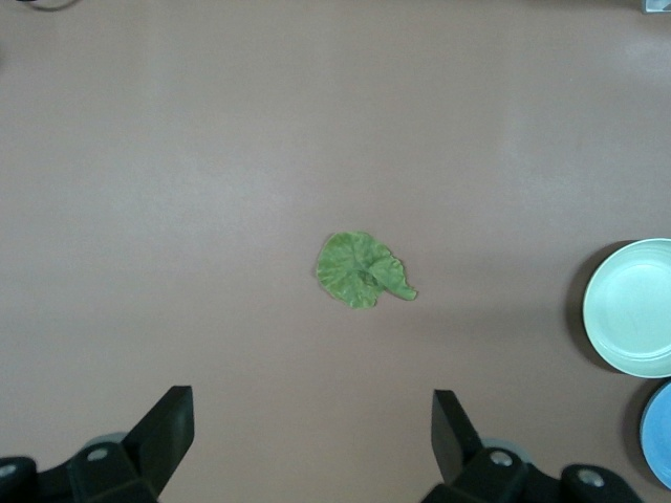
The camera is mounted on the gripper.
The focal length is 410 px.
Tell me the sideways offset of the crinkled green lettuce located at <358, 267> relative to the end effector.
0.037 metres right
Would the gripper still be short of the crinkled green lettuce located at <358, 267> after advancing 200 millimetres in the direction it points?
Yes
